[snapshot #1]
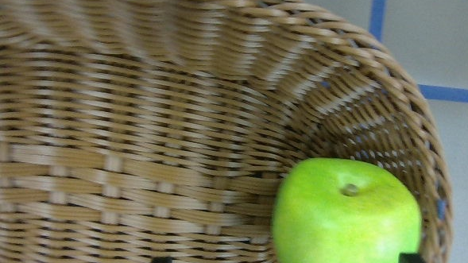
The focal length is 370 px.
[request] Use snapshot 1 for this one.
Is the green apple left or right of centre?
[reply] right
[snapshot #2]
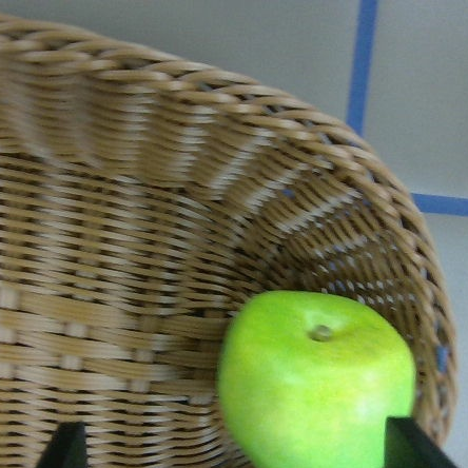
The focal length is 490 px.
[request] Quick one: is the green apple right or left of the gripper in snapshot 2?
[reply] right
